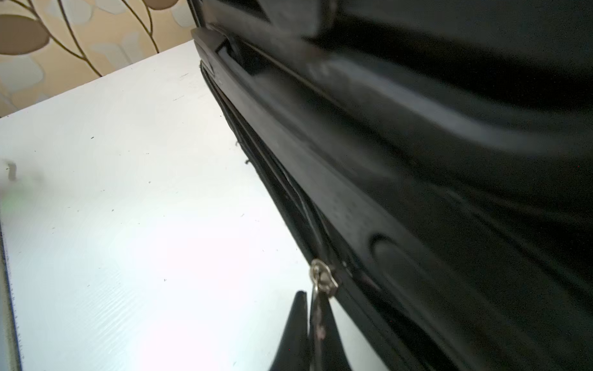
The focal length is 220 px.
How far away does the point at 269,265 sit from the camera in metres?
0.197

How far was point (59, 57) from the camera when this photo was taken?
46.6cm

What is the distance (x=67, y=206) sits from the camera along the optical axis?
26.0 centimetres

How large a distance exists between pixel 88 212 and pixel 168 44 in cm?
51.8

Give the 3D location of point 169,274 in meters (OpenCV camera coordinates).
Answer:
(-0.115, 0.075, 0.201)

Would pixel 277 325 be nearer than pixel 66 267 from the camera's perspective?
Yes

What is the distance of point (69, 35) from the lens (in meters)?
0.466

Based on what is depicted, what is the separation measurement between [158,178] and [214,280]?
15.3 cm

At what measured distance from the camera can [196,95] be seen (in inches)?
15.25

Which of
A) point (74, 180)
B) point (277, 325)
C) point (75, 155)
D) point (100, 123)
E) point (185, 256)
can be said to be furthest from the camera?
point (100, 123)

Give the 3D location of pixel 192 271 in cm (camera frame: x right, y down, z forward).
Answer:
(-9.5, 7.2, 20.1)

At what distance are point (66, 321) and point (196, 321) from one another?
111 millimetres

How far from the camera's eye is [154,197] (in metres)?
0.255

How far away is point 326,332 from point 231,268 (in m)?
0.145

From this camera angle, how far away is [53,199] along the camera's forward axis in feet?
0.879

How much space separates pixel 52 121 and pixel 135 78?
0.499 feet

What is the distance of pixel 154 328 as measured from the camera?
6.97 inches

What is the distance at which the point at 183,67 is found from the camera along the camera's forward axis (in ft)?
1.503

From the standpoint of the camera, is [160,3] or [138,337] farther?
[160,3]

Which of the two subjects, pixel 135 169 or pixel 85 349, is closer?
pixel 85 349

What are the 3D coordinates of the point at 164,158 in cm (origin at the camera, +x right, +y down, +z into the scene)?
(-17.6, -3.4, 29.4)

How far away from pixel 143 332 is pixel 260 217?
125mm

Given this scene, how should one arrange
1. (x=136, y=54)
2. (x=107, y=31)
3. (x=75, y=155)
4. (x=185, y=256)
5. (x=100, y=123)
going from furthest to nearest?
(x=136, y=54)
(x=107, y=31)
(x=100, y=123)
(x=75, y=155)
(x=185, y=256)
